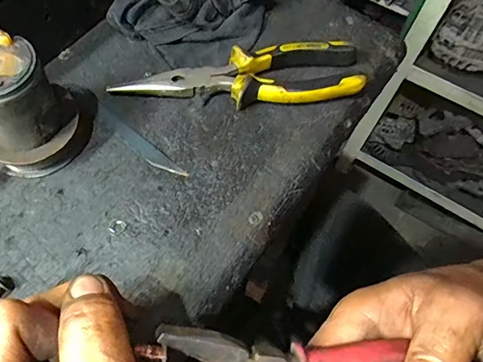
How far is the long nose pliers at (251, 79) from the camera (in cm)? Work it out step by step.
Edge pixels: (107, 91), (361, 72)
True size across the view ~ 20.5 cm
Size in the image = sqrt((361 - 107)**2 + (91 - 72)**2) = 255 px
Focal length ~ 430 px
Distance from the camera = focal length * true size / size in the image = 430 * 20.5 / 255 = 34.6 cm
